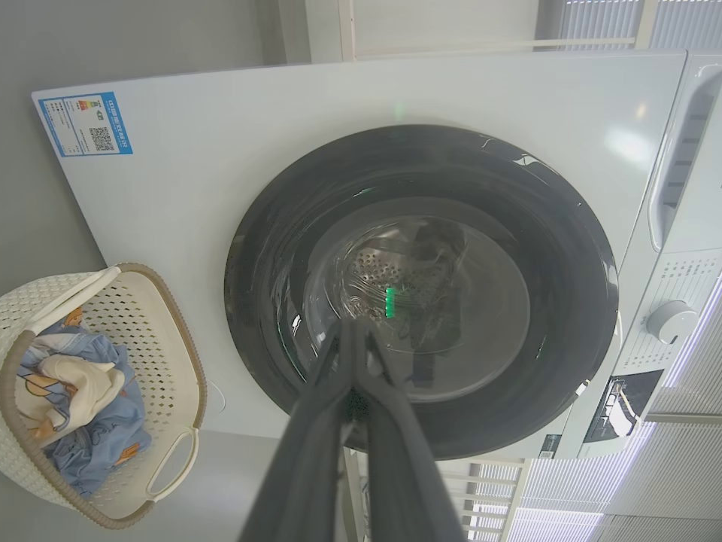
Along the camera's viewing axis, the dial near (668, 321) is 43.7 centimeters out.
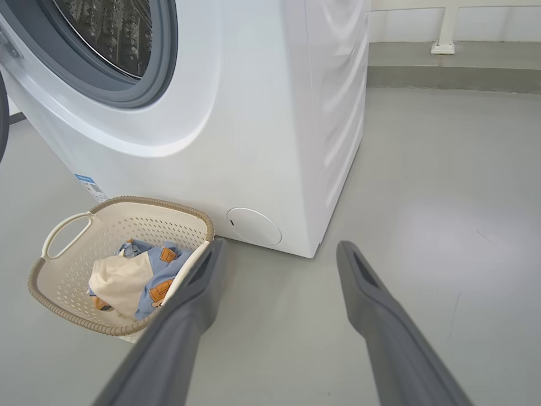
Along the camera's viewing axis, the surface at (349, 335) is 41.7 centimeters out.
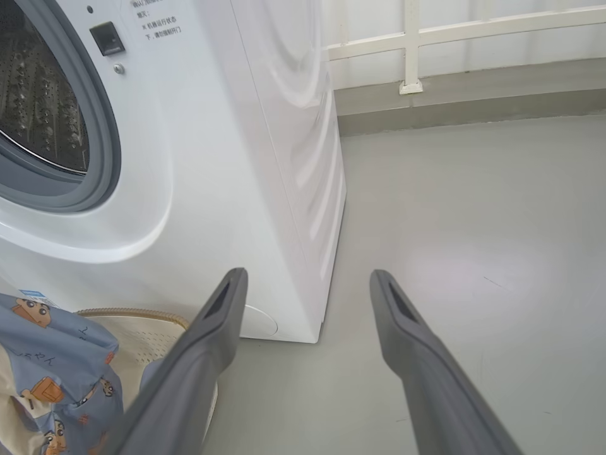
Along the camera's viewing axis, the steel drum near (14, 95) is 51.0 centimeters out.
